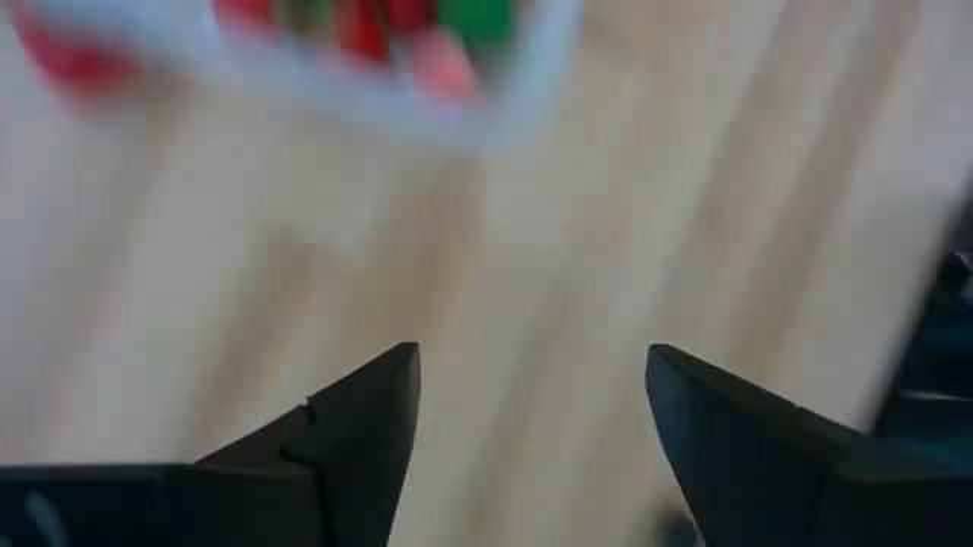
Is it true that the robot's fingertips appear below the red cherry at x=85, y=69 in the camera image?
Yes
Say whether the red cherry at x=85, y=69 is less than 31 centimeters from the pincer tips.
Yes
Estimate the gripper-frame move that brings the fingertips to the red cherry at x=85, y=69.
Left: 17.1 centimeters, up: 6.8 centimeters and forward: 11.3 centimeters
